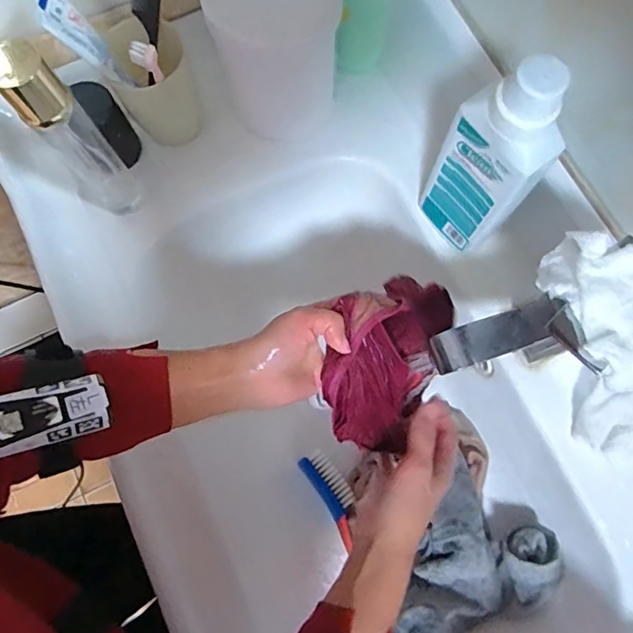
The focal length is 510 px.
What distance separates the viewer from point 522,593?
0.46 metres

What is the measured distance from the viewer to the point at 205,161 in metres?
0.52

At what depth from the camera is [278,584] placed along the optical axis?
19.02 inches

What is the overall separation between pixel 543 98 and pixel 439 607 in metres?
0.43

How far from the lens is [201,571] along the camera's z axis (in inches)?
19.29

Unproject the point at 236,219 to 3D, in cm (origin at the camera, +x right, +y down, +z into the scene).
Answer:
(-8.2, -10.0, 52.0)

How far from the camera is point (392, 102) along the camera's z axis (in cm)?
52.4

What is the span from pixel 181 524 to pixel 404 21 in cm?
53.6

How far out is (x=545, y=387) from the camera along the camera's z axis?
17.84 inches

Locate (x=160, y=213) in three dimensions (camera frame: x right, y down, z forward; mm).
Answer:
(-154, -102, 501)

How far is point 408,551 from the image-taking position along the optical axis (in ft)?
1.15

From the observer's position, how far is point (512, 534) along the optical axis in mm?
485

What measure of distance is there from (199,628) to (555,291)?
0.42m

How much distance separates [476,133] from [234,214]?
253mm

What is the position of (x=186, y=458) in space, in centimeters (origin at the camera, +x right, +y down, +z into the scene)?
(-13.6, 14.8, 52.7)

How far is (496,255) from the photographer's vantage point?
1.591ft

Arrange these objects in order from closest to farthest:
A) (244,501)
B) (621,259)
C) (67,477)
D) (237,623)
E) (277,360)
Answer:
1. (621,259)
2. (277,360)
3. (237,623)
4. (244,501)
5. (67,477)

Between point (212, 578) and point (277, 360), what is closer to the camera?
point (277, 360)

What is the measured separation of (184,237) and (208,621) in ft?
1.20

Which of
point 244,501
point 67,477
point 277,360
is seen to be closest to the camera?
point 277,360

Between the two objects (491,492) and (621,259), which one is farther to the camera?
(491,492)

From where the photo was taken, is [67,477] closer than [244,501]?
No

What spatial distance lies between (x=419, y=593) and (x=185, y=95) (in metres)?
0.54
